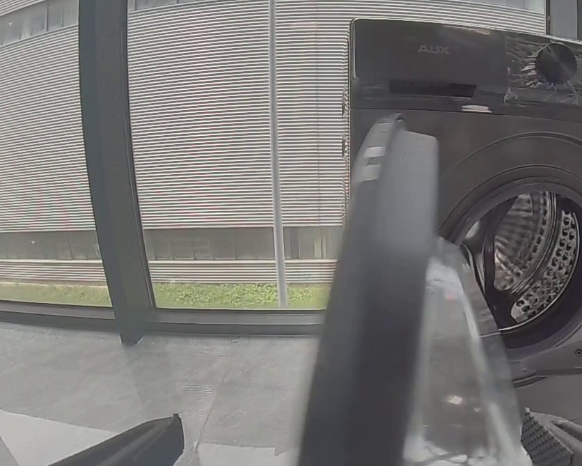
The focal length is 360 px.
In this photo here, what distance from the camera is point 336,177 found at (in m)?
1.15

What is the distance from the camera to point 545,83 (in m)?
0.40

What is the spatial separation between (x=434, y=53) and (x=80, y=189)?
1.27 m

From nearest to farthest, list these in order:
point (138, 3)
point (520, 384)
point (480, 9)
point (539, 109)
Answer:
point (539, 109)
point (520, 384)
point (480, 9)
point (138, 3)

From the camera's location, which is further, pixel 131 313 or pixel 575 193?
pixel 131 313

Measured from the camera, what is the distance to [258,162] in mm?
1168

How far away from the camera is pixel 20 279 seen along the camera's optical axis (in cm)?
140.0

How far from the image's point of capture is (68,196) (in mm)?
1266

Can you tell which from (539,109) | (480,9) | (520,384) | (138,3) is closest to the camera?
(539,109)

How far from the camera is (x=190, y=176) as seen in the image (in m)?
1.21

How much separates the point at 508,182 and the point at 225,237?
0.96 m

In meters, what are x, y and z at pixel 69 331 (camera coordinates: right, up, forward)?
(-0.894, -0.386, 1.323)

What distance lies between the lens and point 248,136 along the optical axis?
114.8 centimetres

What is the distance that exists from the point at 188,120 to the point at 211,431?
92.5cm

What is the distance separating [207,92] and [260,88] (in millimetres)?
173

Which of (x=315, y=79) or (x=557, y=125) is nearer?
(x=557, y=125)

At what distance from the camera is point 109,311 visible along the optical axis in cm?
137.2

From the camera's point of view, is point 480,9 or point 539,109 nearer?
point 539,109

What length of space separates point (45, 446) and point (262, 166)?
101.5 cm

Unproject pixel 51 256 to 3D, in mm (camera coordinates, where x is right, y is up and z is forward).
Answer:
(-975, -92, 1347)

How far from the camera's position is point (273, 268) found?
126.5 cm

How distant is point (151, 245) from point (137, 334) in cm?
32.3

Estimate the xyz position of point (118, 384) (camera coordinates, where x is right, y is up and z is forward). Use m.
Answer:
(-0.533, -0.454, 1.013)
